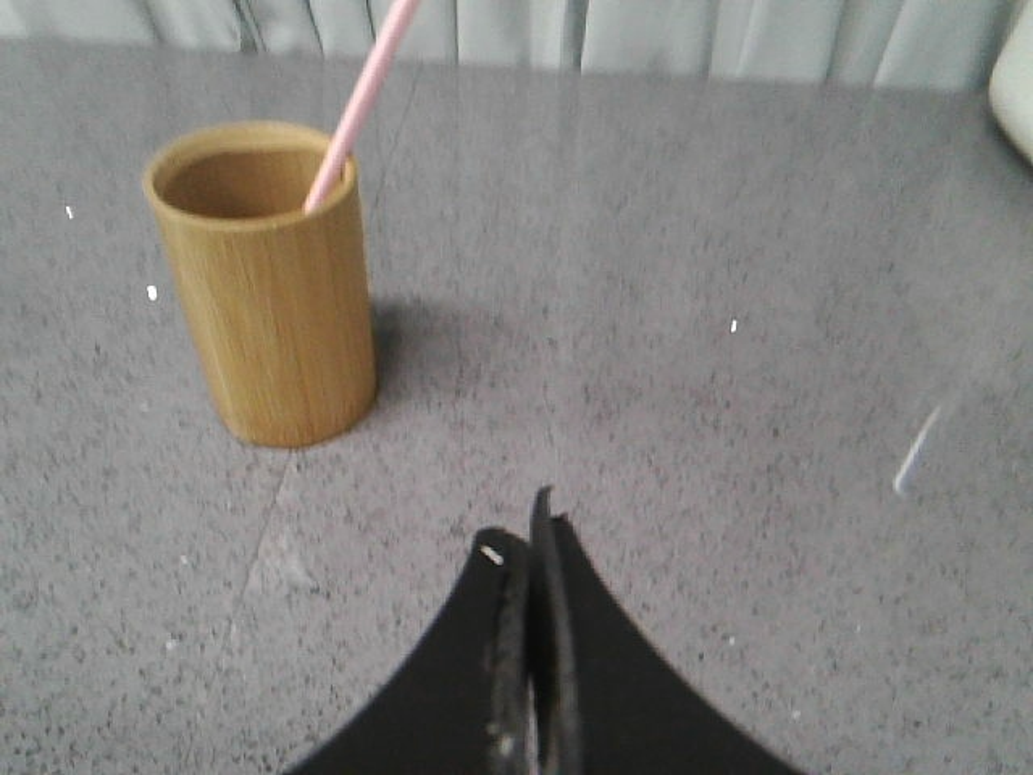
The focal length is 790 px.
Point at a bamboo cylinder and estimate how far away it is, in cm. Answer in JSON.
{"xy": [270, 275], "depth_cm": 30.7}
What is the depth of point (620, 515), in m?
0.362
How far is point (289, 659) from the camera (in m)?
0.310
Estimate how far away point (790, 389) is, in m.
0.423
